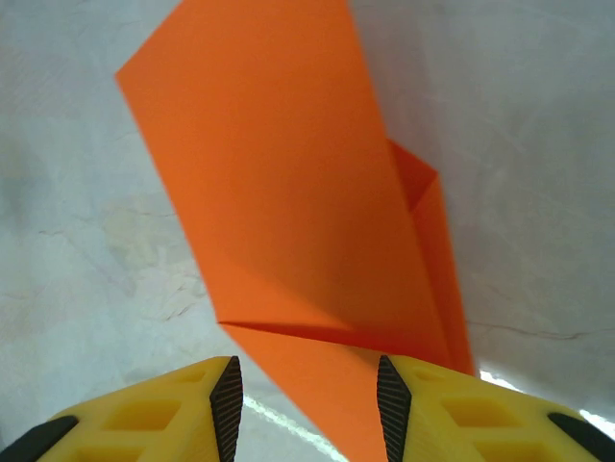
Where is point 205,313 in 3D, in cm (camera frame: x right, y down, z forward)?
(-4.0, 3.3, 15.6)

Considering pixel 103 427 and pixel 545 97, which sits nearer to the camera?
pixel 103 427

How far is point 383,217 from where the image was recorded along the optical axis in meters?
0.083

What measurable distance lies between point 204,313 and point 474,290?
0.104 meters

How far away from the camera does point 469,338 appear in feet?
0.334

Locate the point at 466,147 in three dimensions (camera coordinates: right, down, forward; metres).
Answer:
(0.041, -0.021, 0.094)

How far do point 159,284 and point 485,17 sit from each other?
152 millimetres

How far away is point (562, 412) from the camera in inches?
2.46

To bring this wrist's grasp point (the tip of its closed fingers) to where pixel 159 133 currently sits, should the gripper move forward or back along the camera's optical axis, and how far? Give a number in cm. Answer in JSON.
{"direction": "forward", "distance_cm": 1.8}

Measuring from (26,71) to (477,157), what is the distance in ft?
0.728

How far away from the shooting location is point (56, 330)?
0.229 meters

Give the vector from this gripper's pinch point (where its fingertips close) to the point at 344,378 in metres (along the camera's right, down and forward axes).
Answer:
(0.010, 0.004, 0.009)

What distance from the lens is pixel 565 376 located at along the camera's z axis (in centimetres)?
9.2

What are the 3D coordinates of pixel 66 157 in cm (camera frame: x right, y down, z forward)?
(-11.9, -3.8, 18.9)

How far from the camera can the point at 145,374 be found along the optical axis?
18.7 cm

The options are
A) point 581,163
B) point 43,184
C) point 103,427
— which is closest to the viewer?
point 103,427

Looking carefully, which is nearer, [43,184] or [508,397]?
[508,397]

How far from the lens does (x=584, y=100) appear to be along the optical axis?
0.080 meters

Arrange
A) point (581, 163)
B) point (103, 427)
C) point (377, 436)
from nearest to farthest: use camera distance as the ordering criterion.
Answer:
1. point (103, 427)
2. point (581, 163)
3. point (377, 436)

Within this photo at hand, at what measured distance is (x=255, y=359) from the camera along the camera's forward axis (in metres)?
0.138

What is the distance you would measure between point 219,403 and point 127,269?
0.408ft

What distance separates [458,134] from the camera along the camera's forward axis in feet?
0.310

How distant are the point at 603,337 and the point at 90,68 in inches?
8.12

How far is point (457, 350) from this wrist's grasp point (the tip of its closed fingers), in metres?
0.041

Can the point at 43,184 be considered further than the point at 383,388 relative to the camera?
Yes

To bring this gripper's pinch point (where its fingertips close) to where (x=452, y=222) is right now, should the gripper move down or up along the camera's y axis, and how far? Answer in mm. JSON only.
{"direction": "up", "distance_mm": 38}
